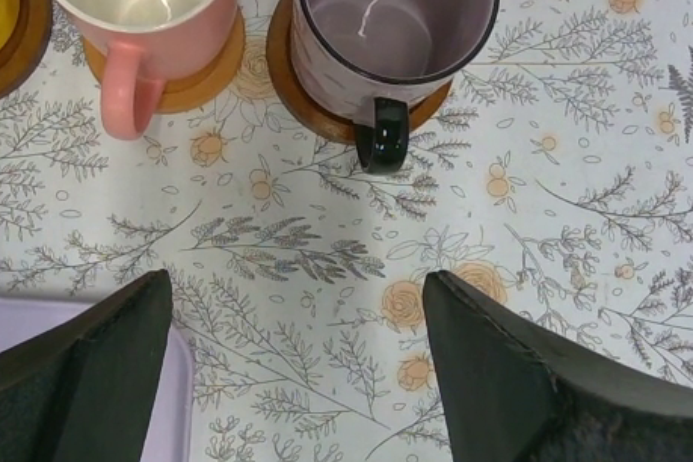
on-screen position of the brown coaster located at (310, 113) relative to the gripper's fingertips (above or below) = above
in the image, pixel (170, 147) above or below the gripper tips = above
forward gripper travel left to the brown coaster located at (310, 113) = 17.2 centimetres
